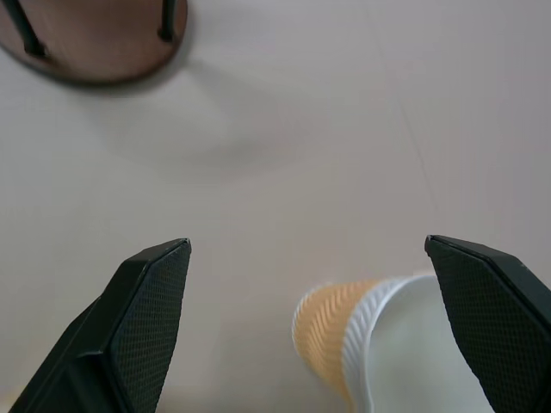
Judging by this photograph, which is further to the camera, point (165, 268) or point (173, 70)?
point (173, 70)

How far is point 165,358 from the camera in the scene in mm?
79

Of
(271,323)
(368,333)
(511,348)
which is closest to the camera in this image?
(511,348)

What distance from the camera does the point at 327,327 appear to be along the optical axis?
153mm

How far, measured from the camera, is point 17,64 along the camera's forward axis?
162 mm

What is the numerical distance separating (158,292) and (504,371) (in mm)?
75

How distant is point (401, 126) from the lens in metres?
0.261

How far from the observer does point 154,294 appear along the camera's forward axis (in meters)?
0.074

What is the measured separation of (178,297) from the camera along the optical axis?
9.3cm

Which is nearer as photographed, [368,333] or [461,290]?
[461,290]

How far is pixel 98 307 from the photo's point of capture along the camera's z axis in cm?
6.4

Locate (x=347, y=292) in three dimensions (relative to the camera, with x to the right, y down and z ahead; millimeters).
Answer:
(35, 40, 157)

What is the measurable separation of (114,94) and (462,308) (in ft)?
0.602

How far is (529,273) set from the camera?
73 millimetres

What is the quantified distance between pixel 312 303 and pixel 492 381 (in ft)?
0.364

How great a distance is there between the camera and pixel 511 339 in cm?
6.5

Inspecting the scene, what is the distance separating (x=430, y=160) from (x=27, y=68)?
0.883 ft

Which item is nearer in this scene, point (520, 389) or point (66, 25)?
point (520, 389)

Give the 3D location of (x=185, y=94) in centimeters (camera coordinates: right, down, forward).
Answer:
(-4.9, -6.4, 19.2)

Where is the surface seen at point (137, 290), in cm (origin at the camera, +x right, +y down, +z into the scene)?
(-2.7, 1.7, 6.7)

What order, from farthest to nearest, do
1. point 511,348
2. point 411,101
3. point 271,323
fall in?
point 411,101 > point 271,323 > point 511,348

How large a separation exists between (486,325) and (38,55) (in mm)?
211
